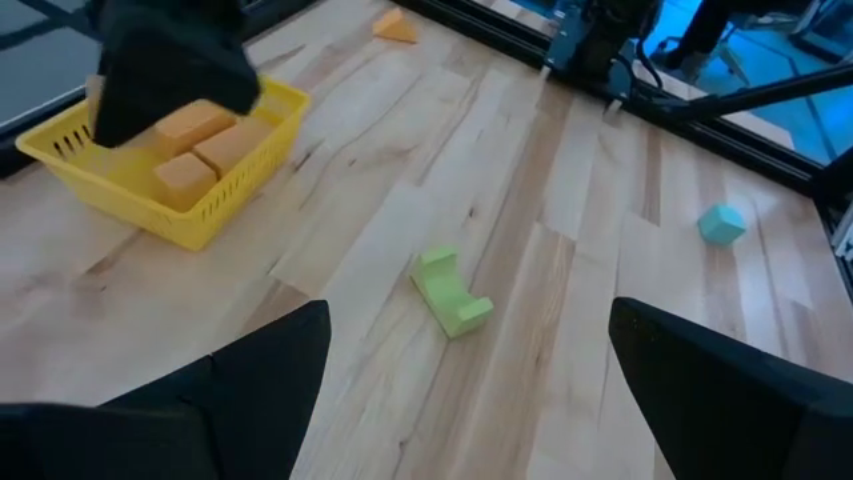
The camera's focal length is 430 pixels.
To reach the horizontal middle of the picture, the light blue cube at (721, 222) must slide left.
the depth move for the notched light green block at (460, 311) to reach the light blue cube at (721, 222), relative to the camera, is farther
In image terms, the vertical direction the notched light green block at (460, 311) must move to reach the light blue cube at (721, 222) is up.
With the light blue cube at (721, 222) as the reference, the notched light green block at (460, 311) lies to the left in the picture.
